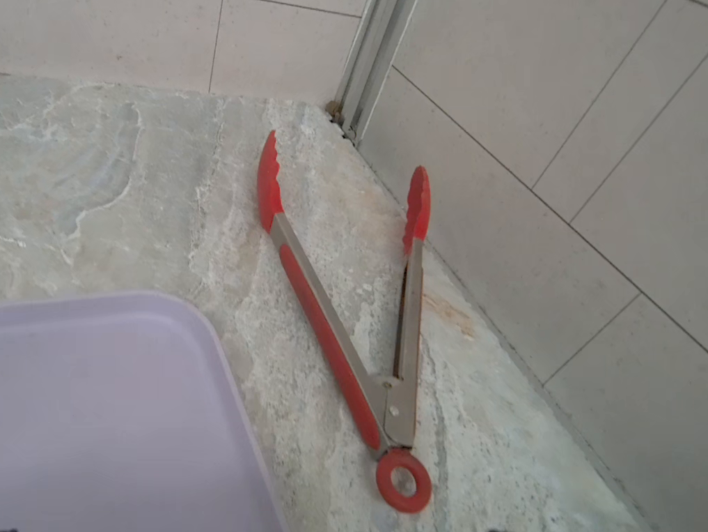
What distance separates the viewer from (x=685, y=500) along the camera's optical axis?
307 mm

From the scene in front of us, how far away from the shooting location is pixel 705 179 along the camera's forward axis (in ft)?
0.99

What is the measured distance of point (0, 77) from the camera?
0.32m

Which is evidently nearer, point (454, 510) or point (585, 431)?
point (454, 510)

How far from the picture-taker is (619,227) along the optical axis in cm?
33.5

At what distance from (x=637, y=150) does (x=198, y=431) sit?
11.63 inches

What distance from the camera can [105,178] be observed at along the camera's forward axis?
282 mm

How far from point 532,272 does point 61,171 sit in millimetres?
335

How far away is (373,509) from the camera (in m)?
0.20

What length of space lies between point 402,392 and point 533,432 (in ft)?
0.28

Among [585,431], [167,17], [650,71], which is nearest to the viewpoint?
[650,71]

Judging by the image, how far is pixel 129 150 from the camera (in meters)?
0.32

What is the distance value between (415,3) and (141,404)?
42.4cm

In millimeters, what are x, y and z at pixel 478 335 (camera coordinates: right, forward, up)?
(72, 309, -41)

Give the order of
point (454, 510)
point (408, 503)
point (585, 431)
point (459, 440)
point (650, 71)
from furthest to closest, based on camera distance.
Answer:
1. point (585, 431)
2. point (650, 71)
3. point (459, 440)
4. point (454, 510)
5. point (408, 503)

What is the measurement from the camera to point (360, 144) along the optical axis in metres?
0.54

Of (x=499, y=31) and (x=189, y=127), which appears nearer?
(x=189, y=127)

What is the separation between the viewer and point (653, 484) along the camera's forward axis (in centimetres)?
31.9

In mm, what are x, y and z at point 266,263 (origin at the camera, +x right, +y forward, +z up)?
(-55, 283, 0)

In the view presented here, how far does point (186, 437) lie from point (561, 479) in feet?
0.60

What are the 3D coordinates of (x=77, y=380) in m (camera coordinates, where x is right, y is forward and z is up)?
(-0.117, 0.177, -0.045)

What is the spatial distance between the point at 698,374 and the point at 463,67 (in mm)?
260

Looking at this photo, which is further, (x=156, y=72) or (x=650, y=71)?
(x=156, y=72)
